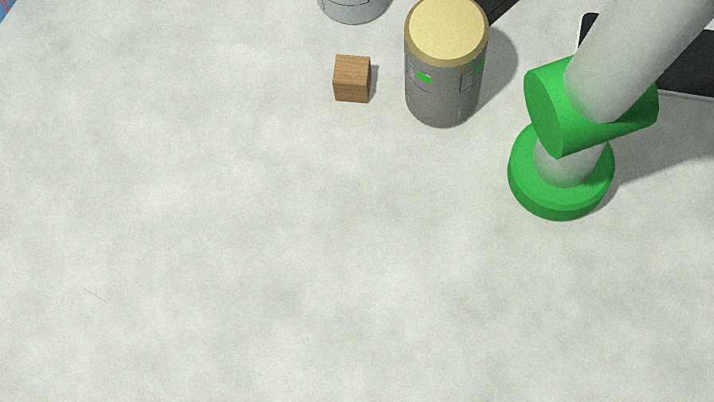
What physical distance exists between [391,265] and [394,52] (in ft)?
0.666

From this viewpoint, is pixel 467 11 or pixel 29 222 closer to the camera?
pixel 467 11

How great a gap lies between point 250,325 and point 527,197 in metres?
0.253

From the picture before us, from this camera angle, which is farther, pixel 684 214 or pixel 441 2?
pixel 684 214

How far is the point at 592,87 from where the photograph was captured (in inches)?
21.81

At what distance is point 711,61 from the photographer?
0.791 meters

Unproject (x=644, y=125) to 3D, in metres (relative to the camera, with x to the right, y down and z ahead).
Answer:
(0.200, -0.052, 0.622)

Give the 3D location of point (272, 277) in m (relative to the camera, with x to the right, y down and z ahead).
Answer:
(-0.072, 0.065, 0.757)

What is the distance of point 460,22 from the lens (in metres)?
0.690

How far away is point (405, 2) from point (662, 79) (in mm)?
243

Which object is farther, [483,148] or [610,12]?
[483,148]

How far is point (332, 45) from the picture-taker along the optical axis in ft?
2.718

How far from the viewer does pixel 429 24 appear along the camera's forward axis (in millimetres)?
691

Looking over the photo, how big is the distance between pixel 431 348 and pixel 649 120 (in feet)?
0.824

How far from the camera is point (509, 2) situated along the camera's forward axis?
0.817 meters

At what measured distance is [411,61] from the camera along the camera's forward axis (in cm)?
70.5

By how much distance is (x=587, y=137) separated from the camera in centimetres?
61.0
